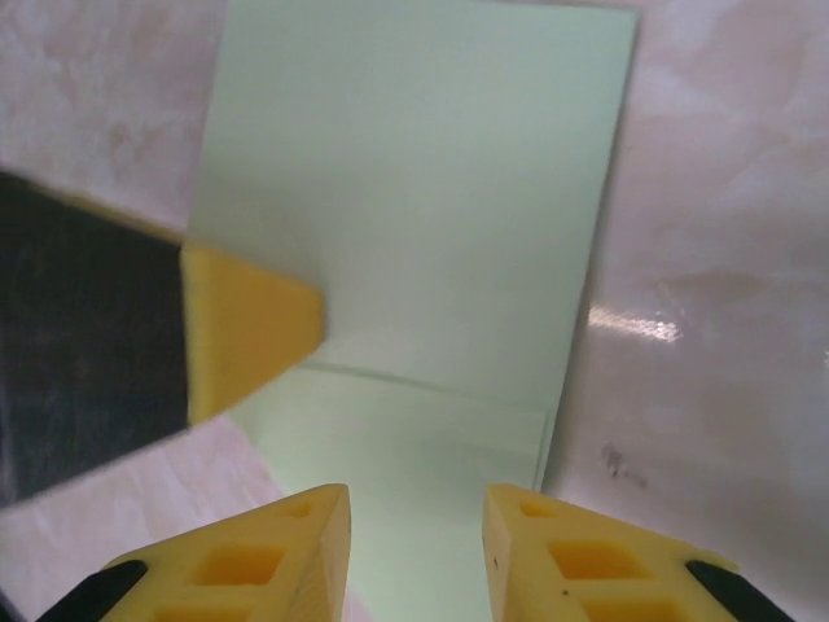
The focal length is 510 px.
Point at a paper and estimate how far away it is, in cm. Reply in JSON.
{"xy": [416, 452], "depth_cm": 15.0}
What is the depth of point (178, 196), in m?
0.21
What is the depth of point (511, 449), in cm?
13.6
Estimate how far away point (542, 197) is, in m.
0.13
